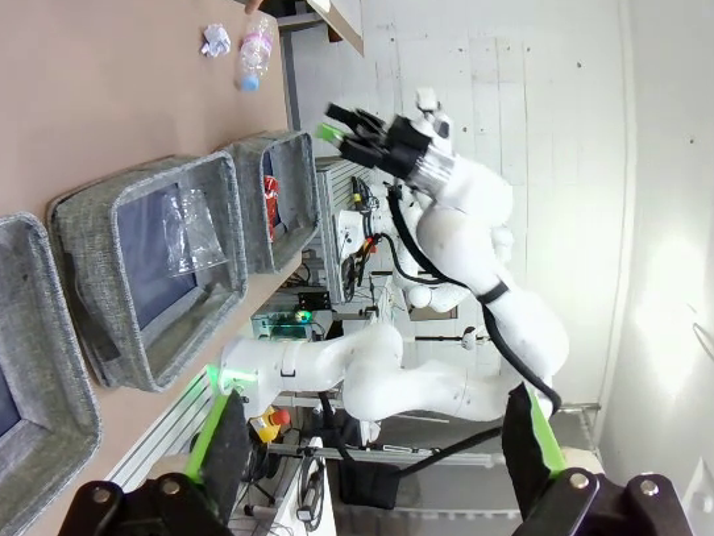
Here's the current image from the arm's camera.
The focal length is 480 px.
Which object lies further away from the lens, pixel (416, 166) or pixel (706, 185)? pixel (706, 185)
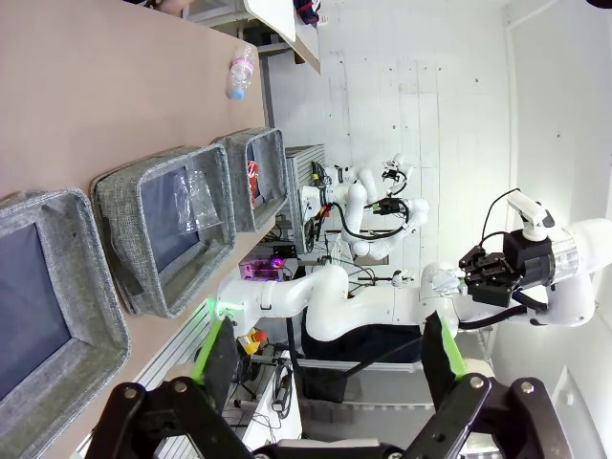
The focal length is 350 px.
Which object lies further away from the lens, pixel (217, 86) or pixel (21, 196)? pixel (217, 86)
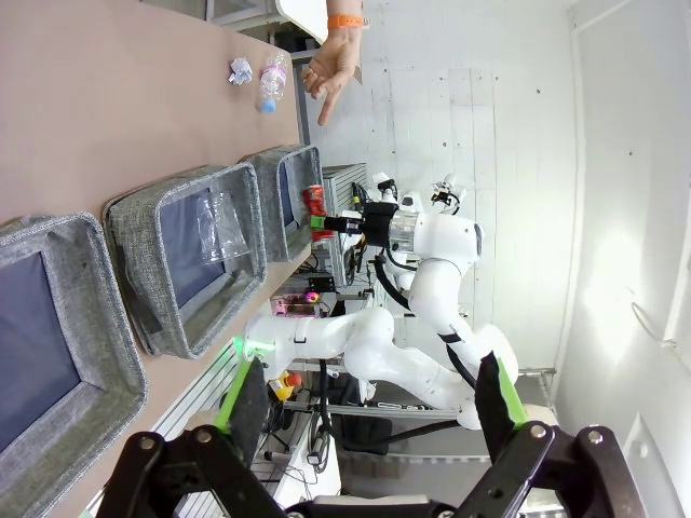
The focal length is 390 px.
Which object lies further away from the lens, pixel (29, 221) or pixel (233, 215)? pixel (233, 215)
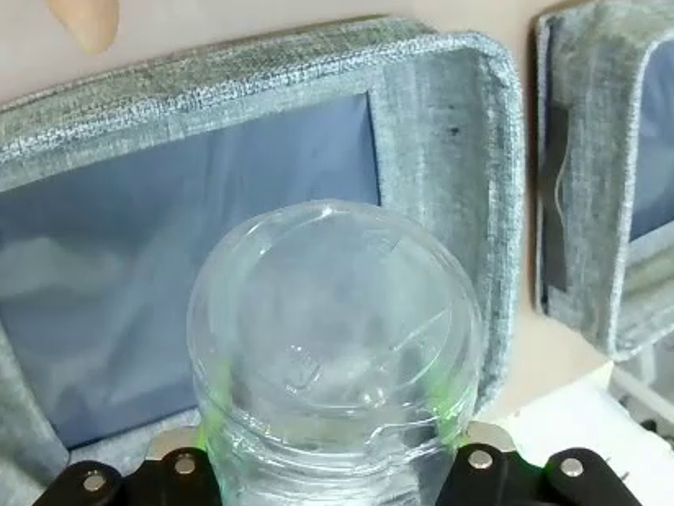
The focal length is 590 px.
Which object lies further away from the lens, pixel (421, 213) or pixel (629, 76)? pixel (421, 213)
